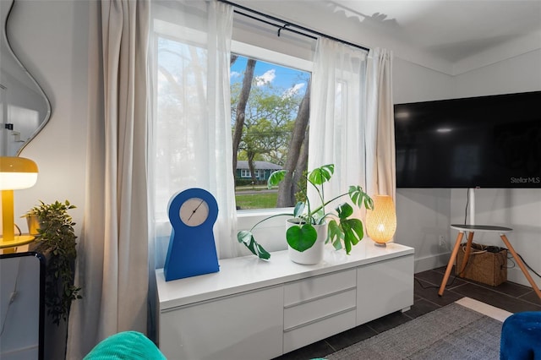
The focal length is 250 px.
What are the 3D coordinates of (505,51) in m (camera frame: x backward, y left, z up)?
(-2.71, -2.50, 1.38)

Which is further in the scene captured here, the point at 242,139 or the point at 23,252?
the point at 242,139

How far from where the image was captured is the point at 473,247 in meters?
2.85

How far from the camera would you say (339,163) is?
88.8 inches

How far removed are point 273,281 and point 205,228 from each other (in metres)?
0.50

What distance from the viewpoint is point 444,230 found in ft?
10.3

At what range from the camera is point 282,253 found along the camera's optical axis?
6.47ft

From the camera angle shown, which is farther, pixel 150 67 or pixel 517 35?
pixel 517 35

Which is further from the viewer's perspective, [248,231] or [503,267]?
[503,267]

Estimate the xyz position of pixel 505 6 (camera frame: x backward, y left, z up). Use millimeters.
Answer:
(-2105, -1941, 1437)

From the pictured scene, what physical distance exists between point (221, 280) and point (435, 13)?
2.75 meters

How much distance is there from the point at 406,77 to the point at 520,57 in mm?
1123

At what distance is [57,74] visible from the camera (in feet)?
4.66

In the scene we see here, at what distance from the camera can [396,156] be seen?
8.52 ft

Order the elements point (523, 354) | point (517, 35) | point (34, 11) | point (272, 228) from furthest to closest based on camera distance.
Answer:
point (517, 35), point (272, 228), point (34, 11), point (523, 354)

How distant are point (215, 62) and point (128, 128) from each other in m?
0.72

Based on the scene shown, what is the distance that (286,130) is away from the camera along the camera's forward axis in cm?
238

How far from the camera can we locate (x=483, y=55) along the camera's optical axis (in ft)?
9.42

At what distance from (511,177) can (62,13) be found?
353 cm

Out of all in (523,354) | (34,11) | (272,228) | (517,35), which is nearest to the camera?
(523,354)

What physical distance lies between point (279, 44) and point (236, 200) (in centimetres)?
131

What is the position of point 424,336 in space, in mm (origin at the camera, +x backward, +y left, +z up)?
(-1754, -1063, -1081)

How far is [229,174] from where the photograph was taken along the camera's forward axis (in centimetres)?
179
